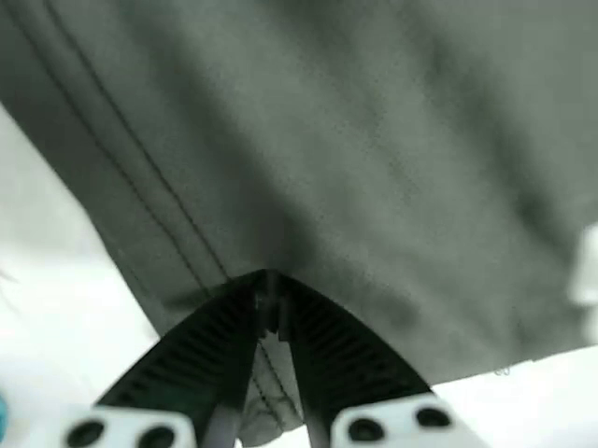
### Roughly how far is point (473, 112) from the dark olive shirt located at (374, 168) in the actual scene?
1.1 inches

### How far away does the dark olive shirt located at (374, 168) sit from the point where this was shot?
4.6 inches

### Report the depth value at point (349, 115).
4.2 inches

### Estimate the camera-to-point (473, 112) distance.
4.4 inches

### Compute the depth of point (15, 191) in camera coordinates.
4.1 inches

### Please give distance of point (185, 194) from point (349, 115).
1.9 inches

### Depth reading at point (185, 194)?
4.4 inches

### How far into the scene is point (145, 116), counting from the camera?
4.0 inches

